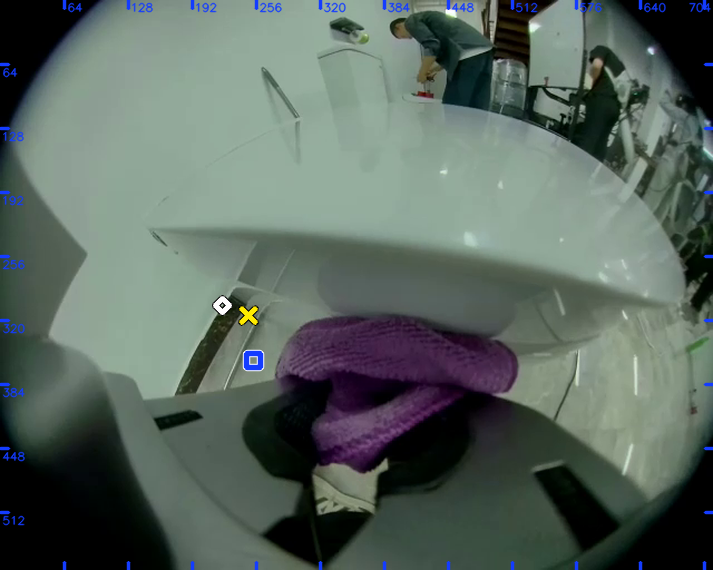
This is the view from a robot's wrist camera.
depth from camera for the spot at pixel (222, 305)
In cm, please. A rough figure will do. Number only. 55
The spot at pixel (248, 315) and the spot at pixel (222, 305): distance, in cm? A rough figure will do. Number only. 12
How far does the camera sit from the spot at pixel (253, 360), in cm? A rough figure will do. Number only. 51
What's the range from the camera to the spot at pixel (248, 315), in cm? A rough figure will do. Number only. 62
